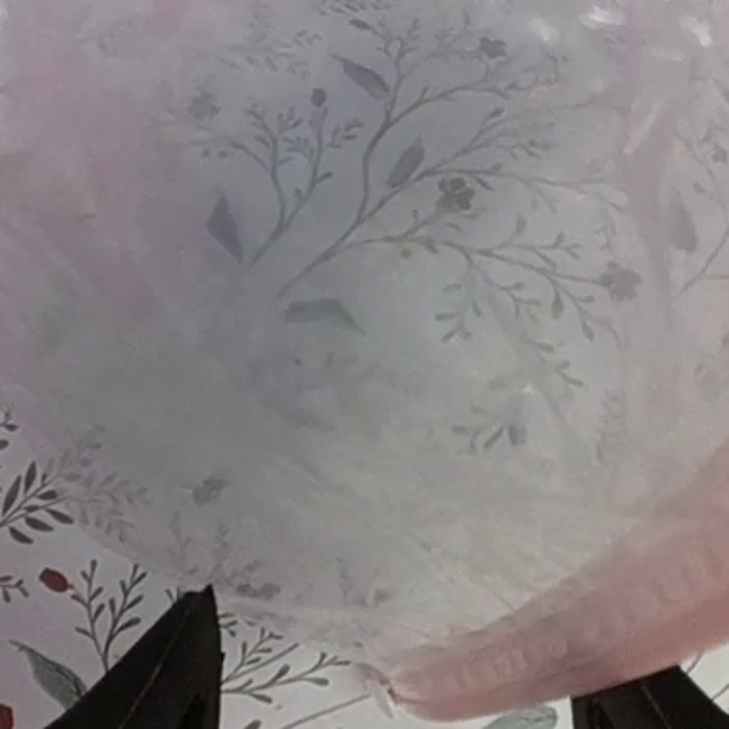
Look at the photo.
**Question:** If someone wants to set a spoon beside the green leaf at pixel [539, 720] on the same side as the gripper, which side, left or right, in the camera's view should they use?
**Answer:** left

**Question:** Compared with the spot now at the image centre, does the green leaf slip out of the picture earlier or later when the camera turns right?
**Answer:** later

